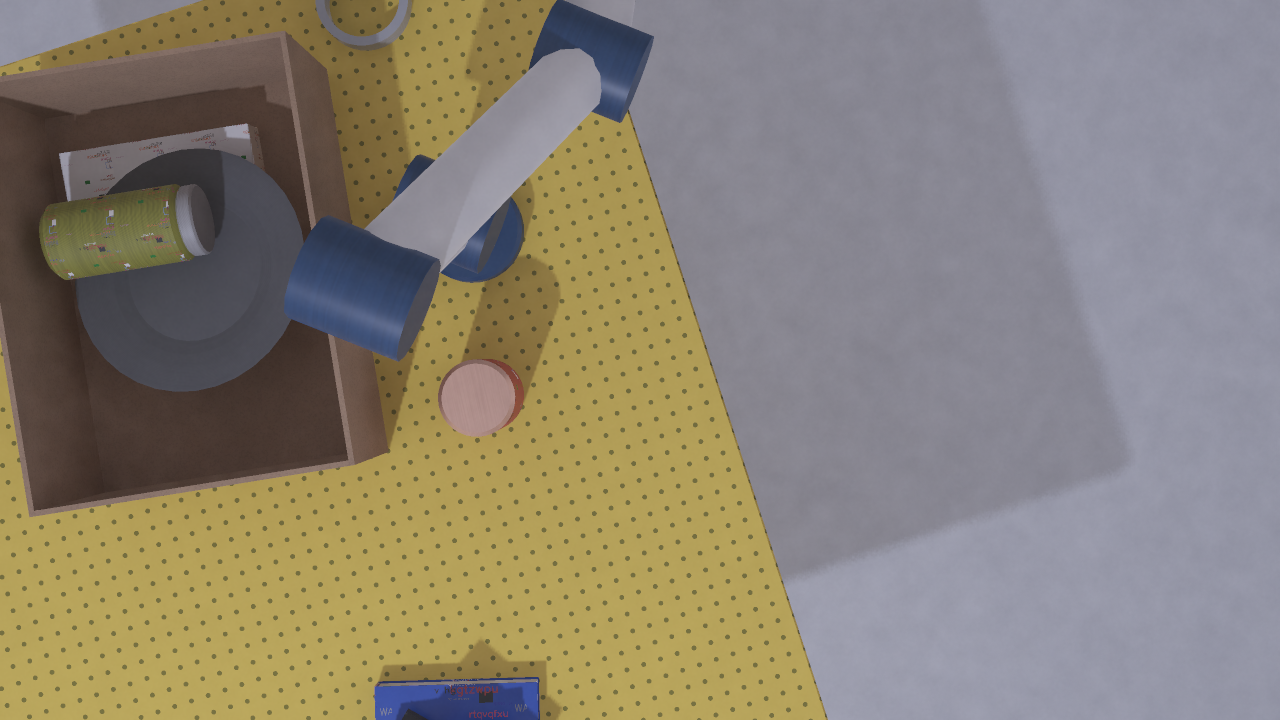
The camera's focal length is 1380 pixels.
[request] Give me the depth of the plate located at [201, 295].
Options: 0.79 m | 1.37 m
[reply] 1.37 m
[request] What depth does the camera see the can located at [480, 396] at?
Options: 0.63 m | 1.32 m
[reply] 1.32 m
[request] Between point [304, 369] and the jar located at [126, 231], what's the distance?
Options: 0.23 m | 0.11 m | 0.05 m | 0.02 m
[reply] 0.23 m
